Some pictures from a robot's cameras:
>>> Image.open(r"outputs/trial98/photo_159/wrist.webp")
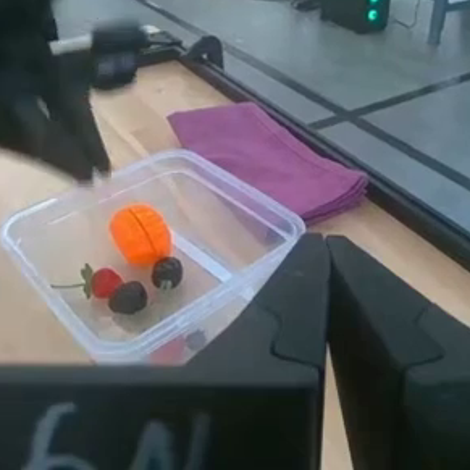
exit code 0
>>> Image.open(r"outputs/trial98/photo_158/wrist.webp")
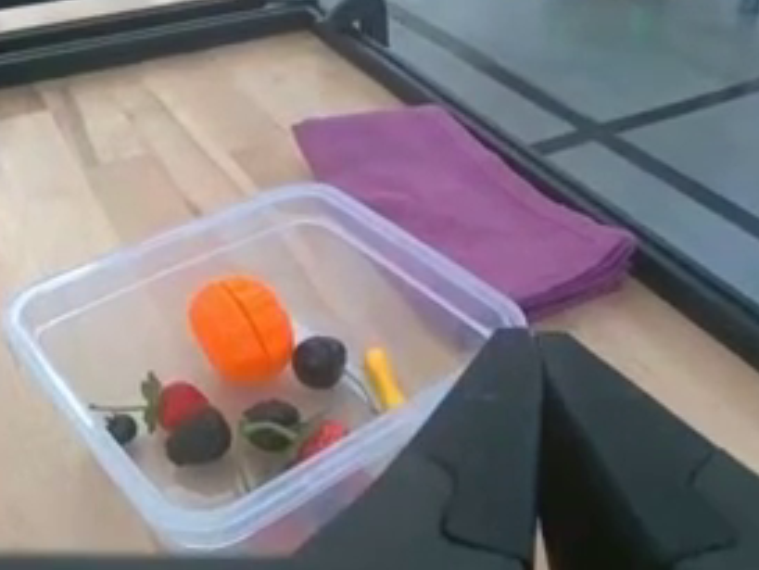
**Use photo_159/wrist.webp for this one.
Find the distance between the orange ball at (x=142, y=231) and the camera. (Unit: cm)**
41.0

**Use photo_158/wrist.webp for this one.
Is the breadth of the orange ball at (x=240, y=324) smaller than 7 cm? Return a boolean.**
True

